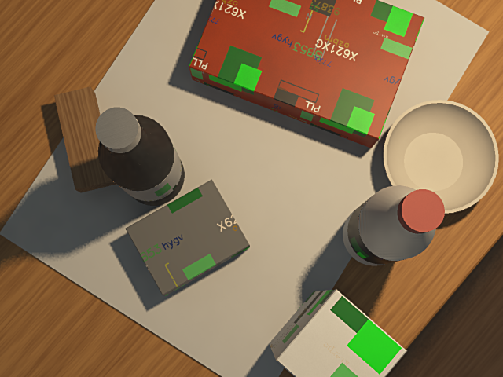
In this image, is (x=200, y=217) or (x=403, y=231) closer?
(x=403, y=231)

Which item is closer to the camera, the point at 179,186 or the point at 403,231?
the point at 403,231

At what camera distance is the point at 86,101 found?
31.28 inches

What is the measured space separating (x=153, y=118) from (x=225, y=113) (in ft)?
0.23

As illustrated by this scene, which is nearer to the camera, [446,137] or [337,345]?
[337,345]

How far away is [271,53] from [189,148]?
12.3cm

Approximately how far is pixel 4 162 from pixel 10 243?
3.15 inches

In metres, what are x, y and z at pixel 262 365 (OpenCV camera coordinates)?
(0.010, 0.168, 0.788)

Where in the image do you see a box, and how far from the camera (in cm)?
[187, 238], 76.9 cm

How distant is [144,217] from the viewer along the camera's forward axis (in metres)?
0.77

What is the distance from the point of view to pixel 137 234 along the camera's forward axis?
769mm

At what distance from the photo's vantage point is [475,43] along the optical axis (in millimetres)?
830

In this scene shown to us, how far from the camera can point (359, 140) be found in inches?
31.63

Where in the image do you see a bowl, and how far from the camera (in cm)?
(442, 152), 81.1 cm

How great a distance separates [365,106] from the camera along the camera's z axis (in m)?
0.77

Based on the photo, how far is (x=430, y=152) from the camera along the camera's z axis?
2.661 ft

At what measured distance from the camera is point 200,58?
0.78 m

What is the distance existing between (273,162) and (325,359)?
27.4cm

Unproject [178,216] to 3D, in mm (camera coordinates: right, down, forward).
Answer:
(-68, 26, 771)
